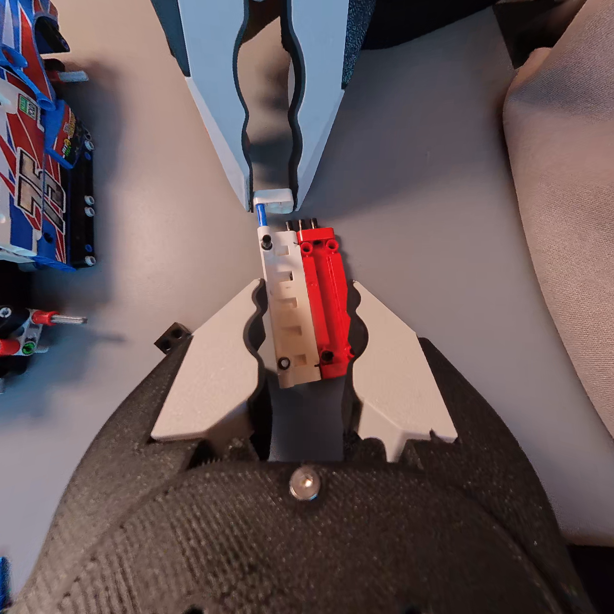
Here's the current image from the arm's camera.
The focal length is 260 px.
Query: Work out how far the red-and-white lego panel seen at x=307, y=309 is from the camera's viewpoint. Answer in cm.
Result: 14.7 cm.
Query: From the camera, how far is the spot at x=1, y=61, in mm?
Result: Its depth is about 130 mm.
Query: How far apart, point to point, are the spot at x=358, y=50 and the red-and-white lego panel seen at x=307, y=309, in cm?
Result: That's roughly 12.4 cm.
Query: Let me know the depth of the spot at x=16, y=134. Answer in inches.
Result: I'd say 5.1 in.
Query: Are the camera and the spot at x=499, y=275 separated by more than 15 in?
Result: nope
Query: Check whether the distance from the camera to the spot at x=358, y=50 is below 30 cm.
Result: yep
